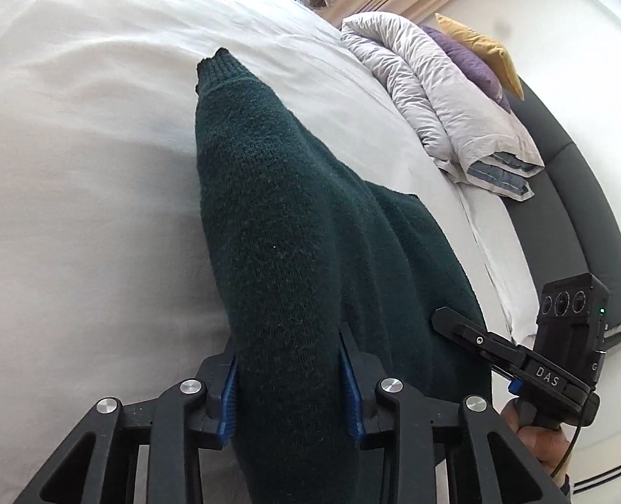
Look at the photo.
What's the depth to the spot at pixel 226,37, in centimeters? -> 28 cm
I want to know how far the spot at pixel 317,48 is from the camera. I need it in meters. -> 0.57 m
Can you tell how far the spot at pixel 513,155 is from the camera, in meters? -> 0.95 m
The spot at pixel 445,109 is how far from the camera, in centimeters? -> 86 cm
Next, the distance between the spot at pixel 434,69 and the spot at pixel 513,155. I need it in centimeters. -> 49 cm
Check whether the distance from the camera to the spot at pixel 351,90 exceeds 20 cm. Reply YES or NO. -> YES
